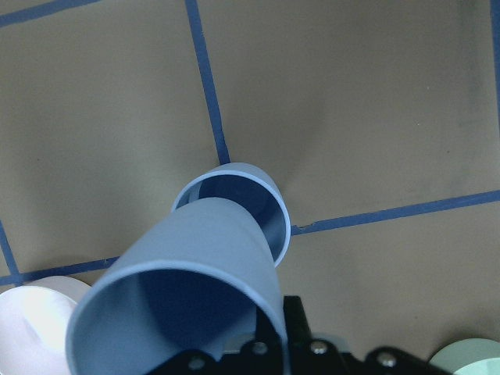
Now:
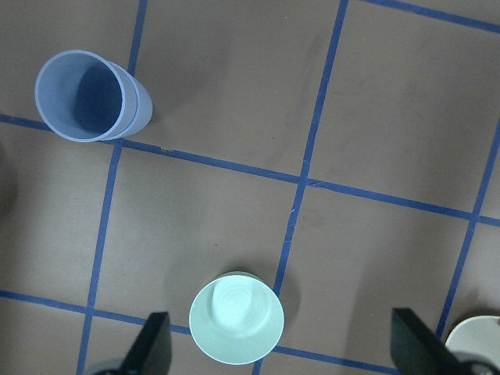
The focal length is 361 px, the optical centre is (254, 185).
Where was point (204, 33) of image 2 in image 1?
[297, 51]
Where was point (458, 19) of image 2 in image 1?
out of view
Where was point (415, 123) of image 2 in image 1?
out of view
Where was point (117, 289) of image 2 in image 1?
out of view
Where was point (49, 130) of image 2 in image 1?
hidden
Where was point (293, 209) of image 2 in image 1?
out of view
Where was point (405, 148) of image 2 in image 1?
out of view
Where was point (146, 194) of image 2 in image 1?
[301, 289]
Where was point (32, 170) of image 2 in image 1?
hidden
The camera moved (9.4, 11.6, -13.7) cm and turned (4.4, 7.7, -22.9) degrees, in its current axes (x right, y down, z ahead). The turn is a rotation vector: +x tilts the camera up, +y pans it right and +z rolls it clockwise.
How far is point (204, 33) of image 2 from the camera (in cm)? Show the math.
Match in image 1: (297, 51)
Lens distortion: small
Corrected for the turn = (297, 51) rotated by (-4.4, -7.7, 22.9) degrees = (291, 100)
Shift in x = 291 - 204 = 87 px
Pixels from centre = 291 - 254 = 37 px
Depth = (focal length * move right - pixels from centre * move ahead) / shift = (361 * 9.4 - 37 * (-13.7)) / 87 = (3393.4 - (-506.9)) / 87 = 3900.3 / 87 = 44.8 cm
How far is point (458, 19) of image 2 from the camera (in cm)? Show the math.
Match in image 1: out of view, so can't triangulate
Depth by eye ~ 45.0 cm
